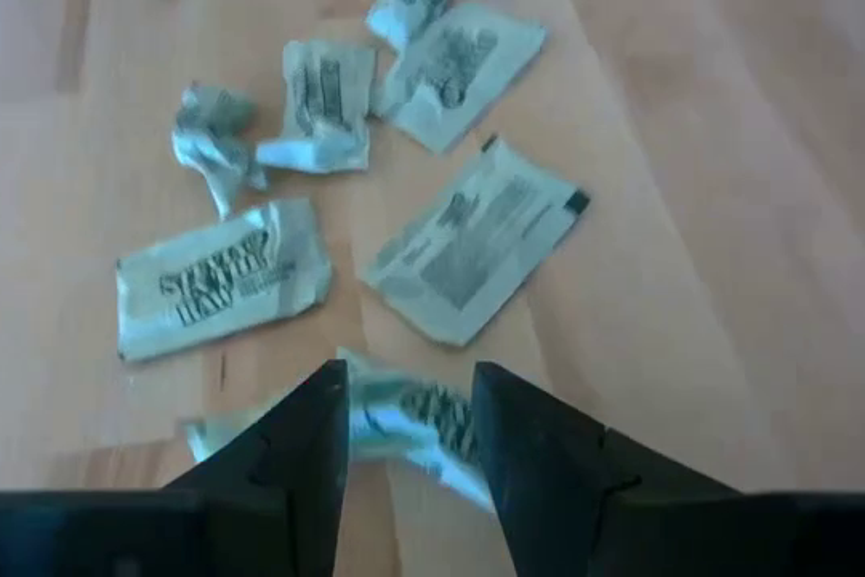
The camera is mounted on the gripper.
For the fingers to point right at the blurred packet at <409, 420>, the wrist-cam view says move down.
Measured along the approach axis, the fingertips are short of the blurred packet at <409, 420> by 8 millimetres.
